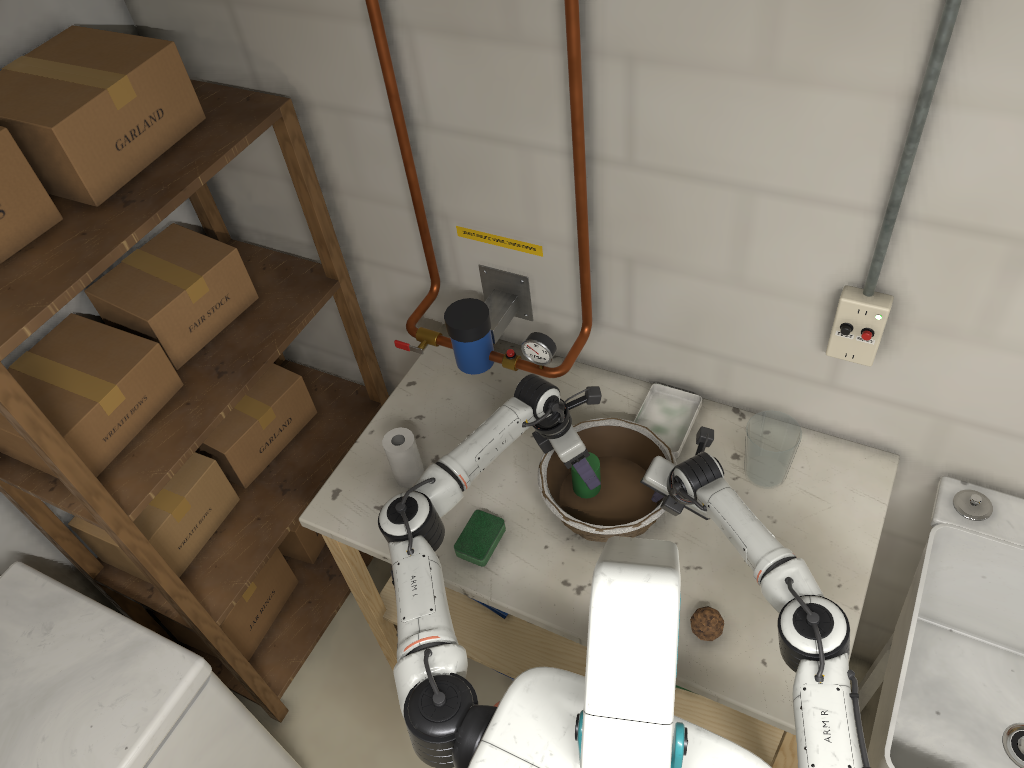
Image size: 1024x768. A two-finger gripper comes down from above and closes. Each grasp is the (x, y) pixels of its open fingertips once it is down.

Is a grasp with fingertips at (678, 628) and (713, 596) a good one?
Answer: No

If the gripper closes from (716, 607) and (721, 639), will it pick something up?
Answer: Yes

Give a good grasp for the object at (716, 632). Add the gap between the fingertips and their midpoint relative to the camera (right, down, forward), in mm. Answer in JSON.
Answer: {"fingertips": [[704, 601], [711, 644]], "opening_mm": 78, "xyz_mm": [330, 402, 1403]}

